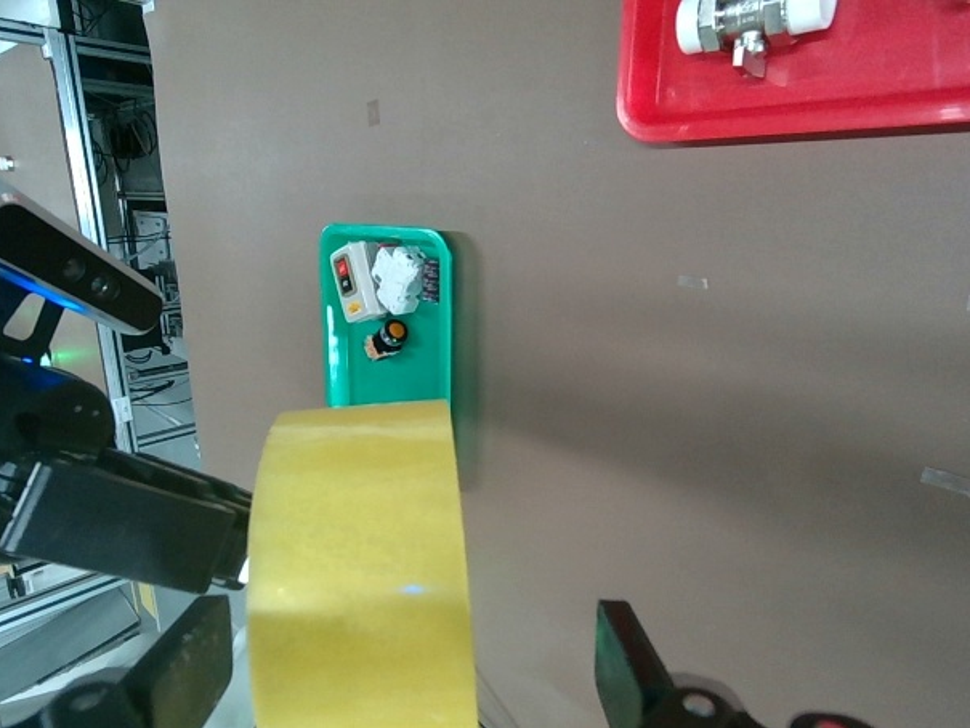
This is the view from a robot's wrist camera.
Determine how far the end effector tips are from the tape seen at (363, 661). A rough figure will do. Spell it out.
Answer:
Two centimetres.
